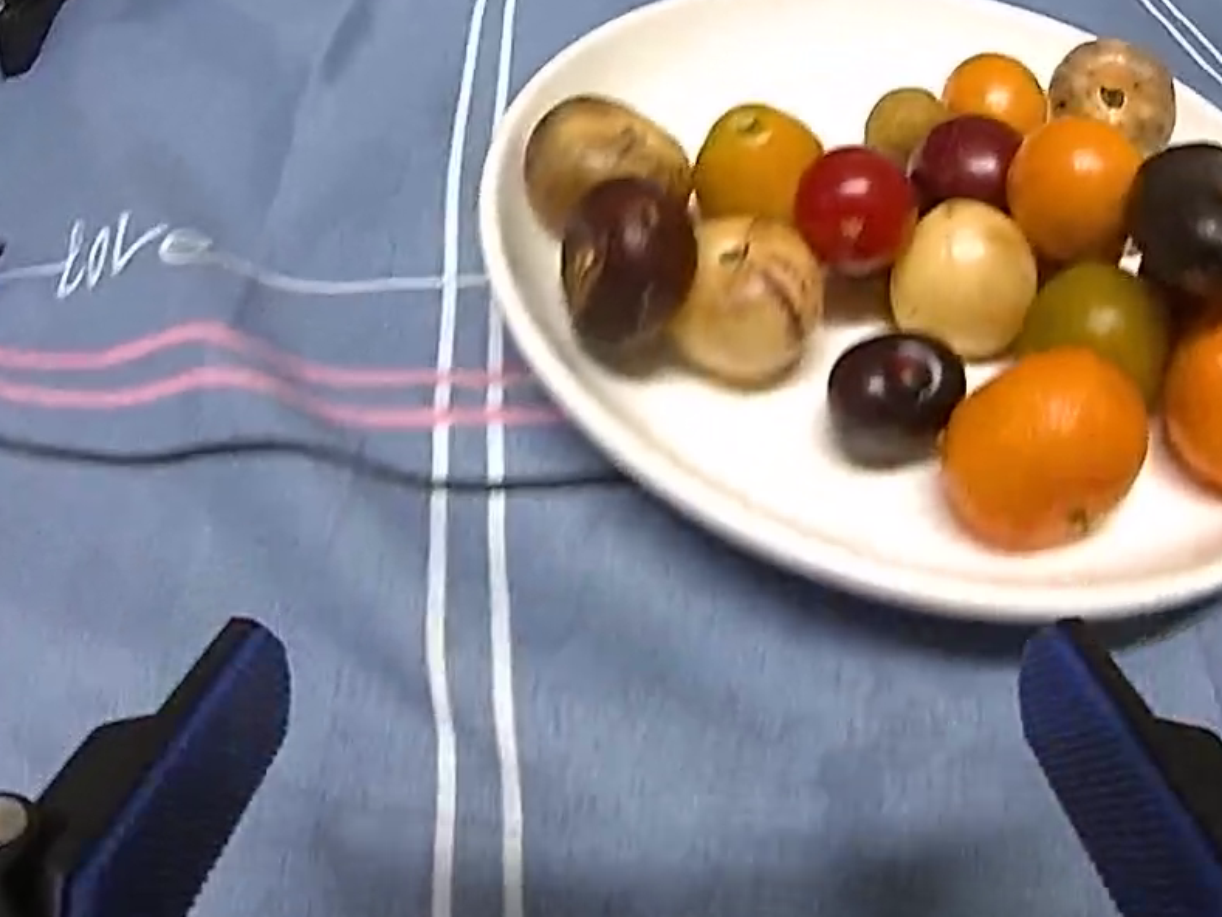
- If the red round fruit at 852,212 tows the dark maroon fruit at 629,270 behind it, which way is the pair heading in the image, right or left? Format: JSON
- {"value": "right"}
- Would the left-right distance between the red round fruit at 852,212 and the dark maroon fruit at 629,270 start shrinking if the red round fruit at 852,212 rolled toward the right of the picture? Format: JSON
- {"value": "no"}
